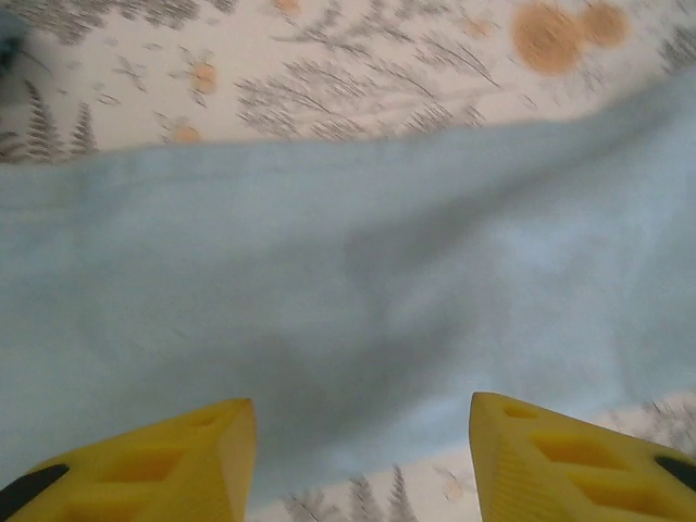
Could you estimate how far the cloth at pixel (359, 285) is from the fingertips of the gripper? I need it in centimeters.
11.9cm
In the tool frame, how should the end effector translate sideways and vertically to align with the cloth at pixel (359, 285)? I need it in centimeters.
0.2cm to the right / 3.1cm down
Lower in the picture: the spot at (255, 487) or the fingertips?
the spot at (255, 487)
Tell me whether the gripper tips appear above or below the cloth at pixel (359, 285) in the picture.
below
